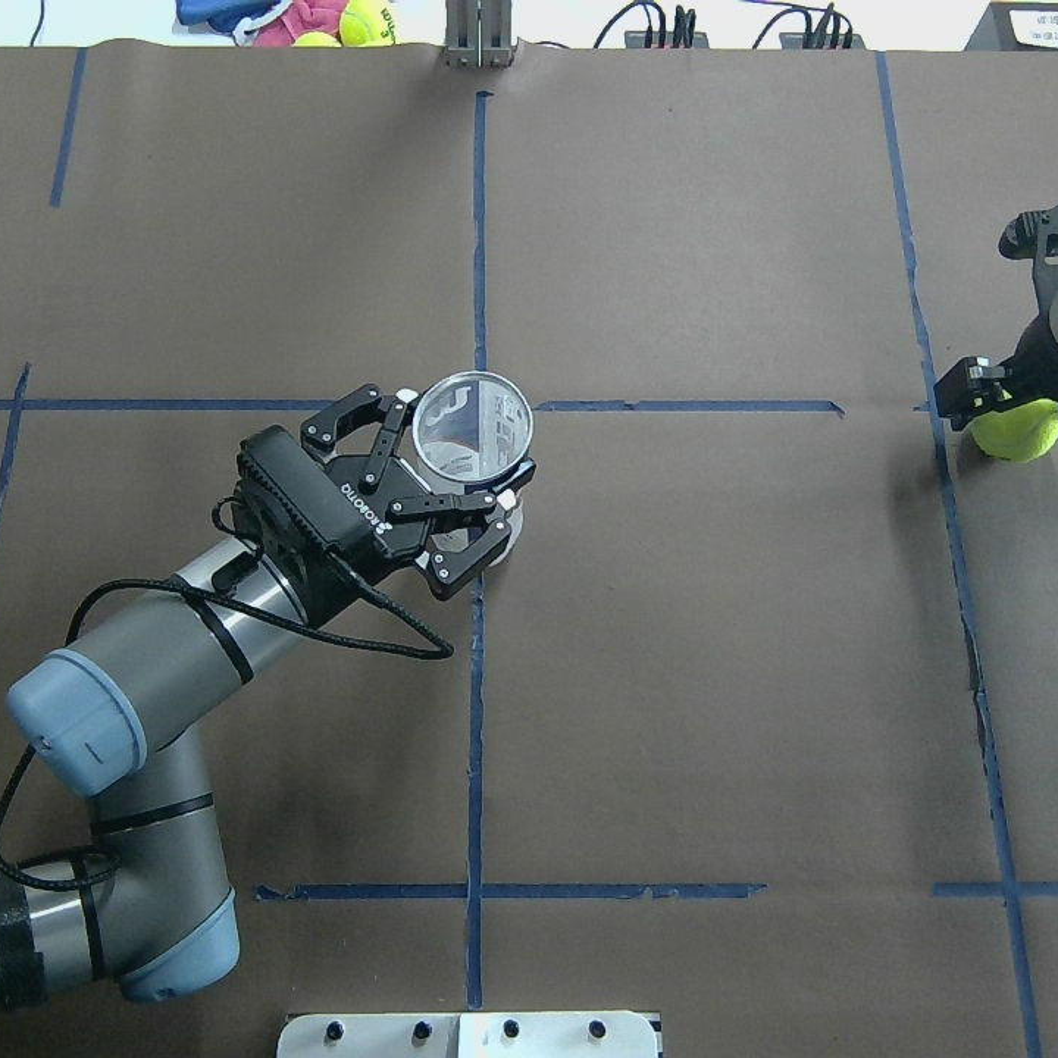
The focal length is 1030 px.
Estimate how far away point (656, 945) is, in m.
0.743
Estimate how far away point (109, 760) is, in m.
0.536
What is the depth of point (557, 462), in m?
0.885
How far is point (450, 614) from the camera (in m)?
0.831
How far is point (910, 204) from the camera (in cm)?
97.7
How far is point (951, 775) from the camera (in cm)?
78.8
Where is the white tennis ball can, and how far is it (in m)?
(470, 426), 0.745 m
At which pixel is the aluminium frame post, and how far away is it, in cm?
(476, 31), 99.0 cm
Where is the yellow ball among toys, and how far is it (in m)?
(363, 24), 1.113 m
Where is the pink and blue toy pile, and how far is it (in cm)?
(252, 24), 116.3 cm
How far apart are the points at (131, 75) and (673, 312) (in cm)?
58.5
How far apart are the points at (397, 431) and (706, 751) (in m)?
0.353
